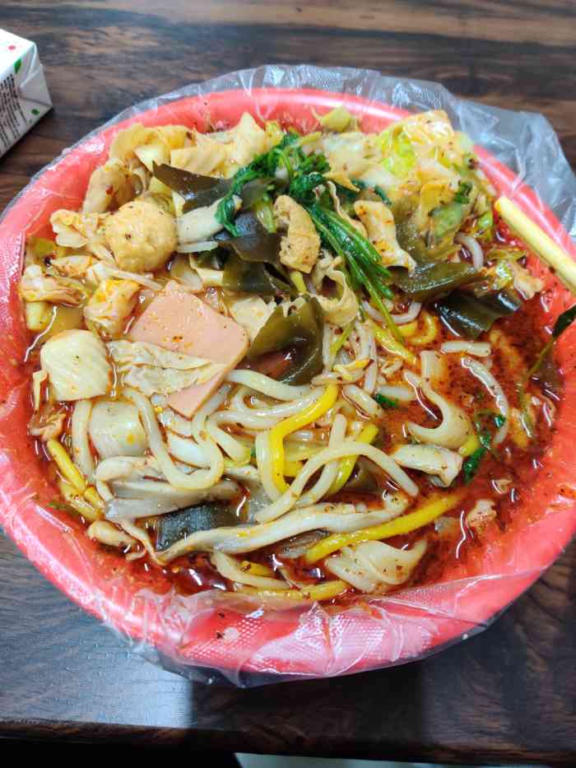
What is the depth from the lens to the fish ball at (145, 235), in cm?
24.4
